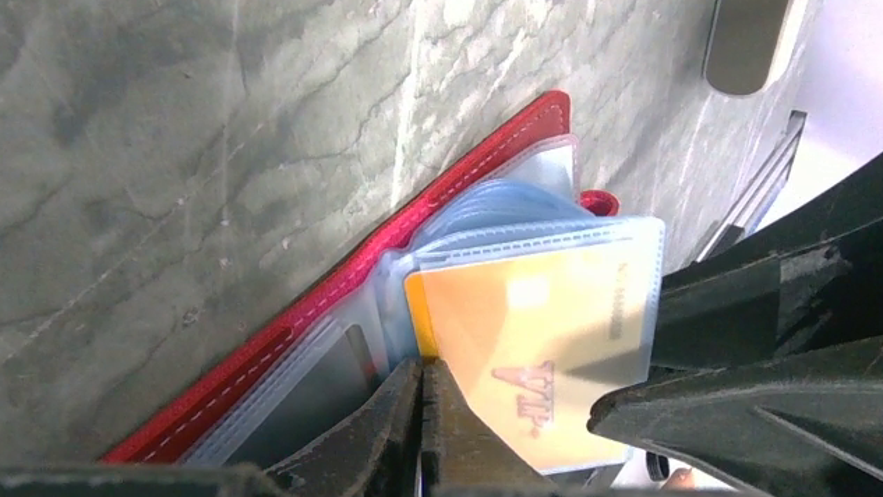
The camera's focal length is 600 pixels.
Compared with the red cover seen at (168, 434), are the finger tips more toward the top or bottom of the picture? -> top
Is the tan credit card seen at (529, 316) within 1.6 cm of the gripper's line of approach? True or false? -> false
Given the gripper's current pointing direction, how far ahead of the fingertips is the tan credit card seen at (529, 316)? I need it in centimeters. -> 0.7 cm
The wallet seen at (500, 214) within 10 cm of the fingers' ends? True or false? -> true
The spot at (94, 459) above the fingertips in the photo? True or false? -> false
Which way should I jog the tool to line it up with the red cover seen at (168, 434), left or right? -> left
